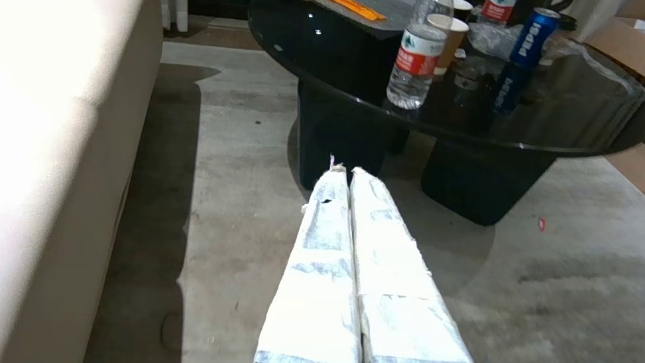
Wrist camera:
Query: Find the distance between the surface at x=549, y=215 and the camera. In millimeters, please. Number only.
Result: 1317
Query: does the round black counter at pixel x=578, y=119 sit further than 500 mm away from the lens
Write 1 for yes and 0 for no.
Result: 1
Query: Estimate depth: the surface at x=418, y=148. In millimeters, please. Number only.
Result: 1454
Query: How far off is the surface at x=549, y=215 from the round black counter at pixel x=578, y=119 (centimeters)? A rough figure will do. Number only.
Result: 57
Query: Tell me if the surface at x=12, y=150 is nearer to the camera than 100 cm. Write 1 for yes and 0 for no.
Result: 1
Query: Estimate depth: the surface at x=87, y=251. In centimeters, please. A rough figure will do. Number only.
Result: 58
